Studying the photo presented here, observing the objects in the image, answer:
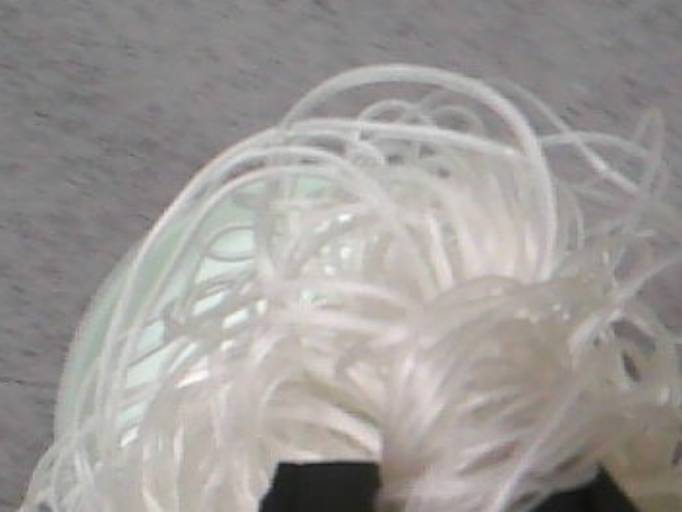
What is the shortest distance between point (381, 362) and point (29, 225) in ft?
0.958

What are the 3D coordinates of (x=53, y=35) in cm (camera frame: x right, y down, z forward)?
(-12.8, -9.8, 44.2)

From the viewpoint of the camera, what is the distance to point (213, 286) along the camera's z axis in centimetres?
25.2

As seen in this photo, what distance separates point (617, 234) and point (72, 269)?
21.1 centimetres

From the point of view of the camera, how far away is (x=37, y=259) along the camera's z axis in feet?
1.279

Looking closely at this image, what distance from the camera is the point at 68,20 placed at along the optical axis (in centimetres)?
44.5

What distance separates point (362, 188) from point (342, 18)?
25.4cm

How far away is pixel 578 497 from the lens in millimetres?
99

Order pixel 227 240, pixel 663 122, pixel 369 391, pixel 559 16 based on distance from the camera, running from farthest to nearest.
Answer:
pixel 559 16 > pixel 663 122 > pixel 227 240 > pixel 369 391

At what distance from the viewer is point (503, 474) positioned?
3.92 inches

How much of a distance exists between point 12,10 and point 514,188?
346 mm

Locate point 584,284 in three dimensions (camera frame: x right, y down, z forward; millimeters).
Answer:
(39, 5, 152)

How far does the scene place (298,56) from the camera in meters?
0.415

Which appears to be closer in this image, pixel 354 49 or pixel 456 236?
pixel 456 236

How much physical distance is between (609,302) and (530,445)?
5.8cm

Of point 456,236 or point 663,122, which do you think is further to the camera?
point 663,122

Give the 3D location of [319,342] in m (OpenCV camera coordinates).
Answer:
(-0.003, 0.014, 0.155)

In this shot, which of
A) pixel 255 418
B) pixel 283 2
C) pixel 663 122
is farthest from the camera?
pixel 283 2

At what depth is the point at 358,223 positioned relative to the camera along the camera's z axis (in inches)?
7.55

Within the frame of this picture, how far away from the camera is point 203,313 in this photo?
21.4 centimetres

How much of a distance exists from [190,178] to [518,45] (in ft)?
0.485

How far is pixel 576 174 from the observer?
0.365 metres

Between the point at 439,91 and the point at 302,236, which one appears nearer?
the point at 302,236
